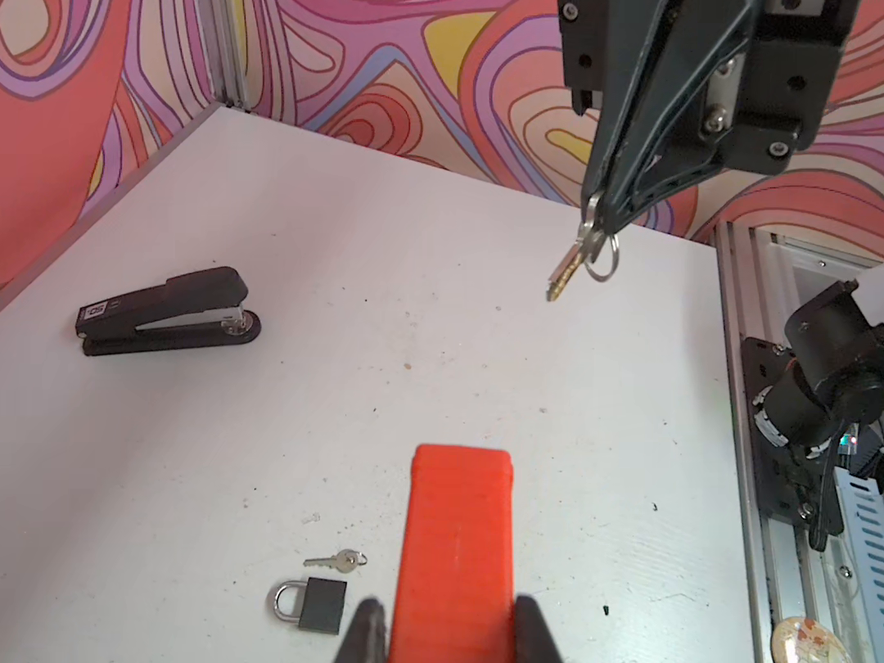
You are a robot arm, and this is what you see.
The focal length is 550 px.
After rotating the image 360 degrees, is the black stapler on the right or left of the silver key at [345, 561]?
left
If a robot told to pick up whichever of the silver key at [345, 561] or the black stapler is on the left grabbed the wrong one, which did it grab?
the silver key
